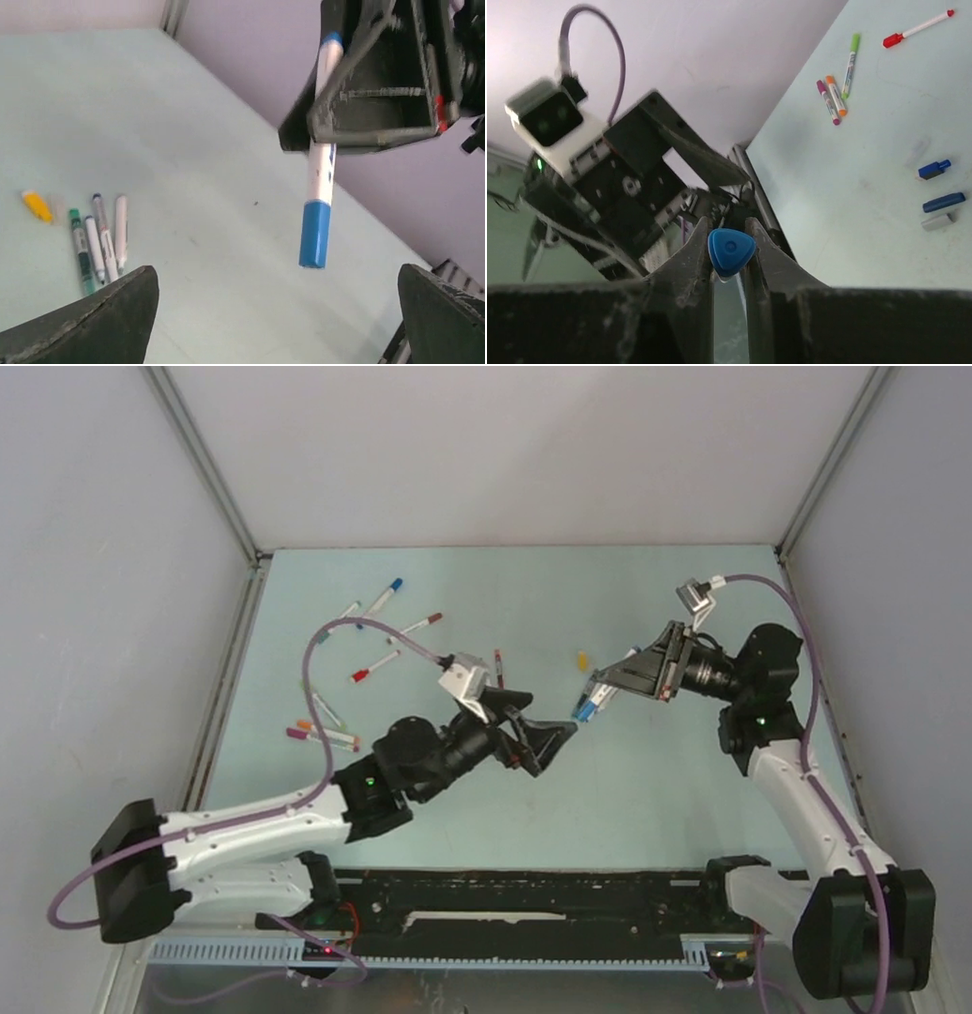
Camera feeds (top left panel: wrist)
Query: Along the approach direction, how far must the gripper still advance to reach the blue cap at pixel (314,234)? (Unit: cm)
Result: Something like 3.1 centimetres.
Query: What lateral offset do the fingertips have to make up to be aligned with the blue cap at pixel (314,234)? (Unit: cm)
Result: Close to 1.6 centimetres right.
